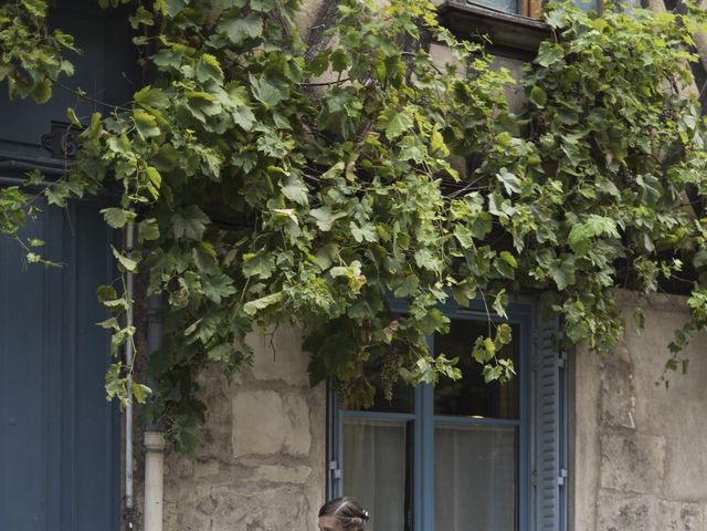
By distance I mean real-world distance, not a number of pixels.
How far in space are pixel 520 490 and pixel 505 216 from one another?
1537mm

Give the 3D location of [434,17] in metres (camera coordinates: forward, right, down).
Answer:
(6.45, 0.35, -1.05)

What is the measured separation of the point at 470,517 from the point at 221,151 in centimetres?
232

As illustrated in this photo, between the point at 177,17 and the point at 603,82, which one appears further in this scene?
the point at 603,82

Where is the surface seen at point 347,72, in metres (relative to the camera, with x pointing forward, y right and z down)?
(6.19, -0.02, -0.79)

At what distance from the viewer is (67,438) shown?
5551 millimetres

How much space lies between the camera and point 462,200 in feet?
19.7

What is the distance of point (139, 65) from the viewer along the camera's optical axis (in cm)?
584

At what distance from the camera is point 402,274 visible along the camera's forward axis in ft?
18.6

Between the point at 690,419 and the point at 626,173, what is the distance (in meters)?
1.35

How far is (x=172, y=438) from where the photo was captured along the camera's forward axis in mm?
5637

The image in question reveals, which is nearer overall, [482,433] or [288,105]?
[288,105]

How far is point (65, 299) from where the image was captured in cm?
560

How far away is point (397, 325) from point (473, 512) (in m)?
1.41

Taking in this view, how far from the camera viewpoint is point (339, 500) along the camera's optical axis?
5312 millimetres

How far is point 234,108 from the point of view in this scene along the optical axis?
5.38 meters

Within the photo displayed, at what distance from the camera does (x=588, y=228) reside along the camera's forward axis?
6324 mm

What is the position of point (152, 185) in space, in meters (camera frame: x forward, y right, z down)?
(5.26, -0.69, -0.28)

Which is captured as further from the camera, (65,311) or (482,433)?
(482,433)

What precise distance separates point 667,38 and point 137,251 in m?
2.98

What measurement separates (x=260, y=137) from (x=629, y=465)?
106 inches
